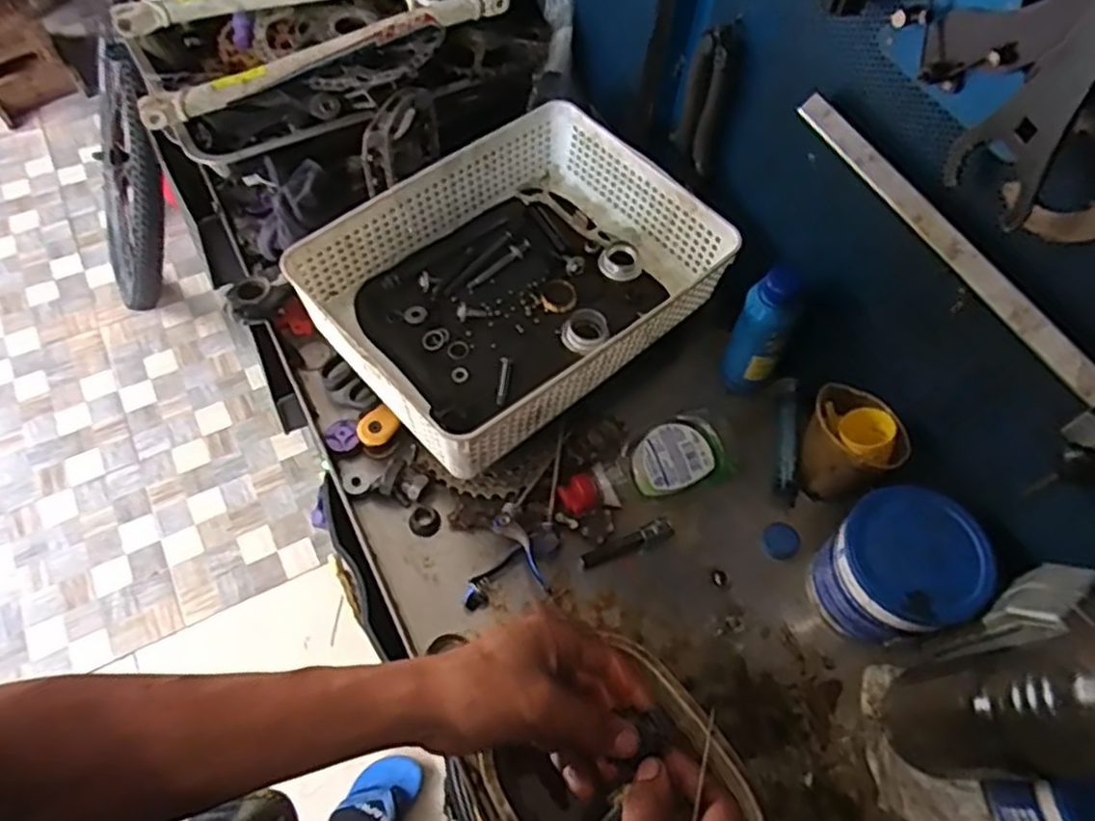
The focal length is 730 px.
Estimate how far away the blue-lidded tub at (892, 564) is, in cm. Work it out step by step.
Edge pixels: (809, 565), (997, 564)
Real span across the view ≈ 14.7 cm
Span in the image = sqrt((997 - 809)^2 + (565 - 564)^2) = 188 px
Distance = focal length * real span / span in the image = 730 * 14.7 / 188 = 57.1 cm
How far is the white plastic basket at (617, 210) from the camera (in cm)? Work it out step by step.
Edge pixels: (363, 381), (655, 163)
Real span across the view ≈ 33.0 cm
Span in the image = sqrt((655 - 363)^2 + (381 - 163)^2) = 364 px
Distance = focal length * real span / span in the image = 730 * 33.0 / 364 = 66.2 cm
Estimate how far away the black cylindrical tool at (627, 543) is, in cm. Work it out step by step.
Edge pixels: (580, 564), (671, 524)
Real span across the view ≈ 8.4 cm
Span in the image = sqrt((671 - 580)^2 + (564 - 524)^2) = 99 px
Distance = focal length * real span / span in the image = 730 * 8.4 / 99 = 61.9 cm
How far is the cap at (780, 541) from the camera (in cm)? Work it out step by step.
Edge pixels: (760, 540), (800, 540)
Real span across the view ≈ 3.5 cm
Span in the image = 800 - 760 = 40 px
Distance = focal length * real span / span in the image = 730 * 3.5 / 40 = 63.9 cm
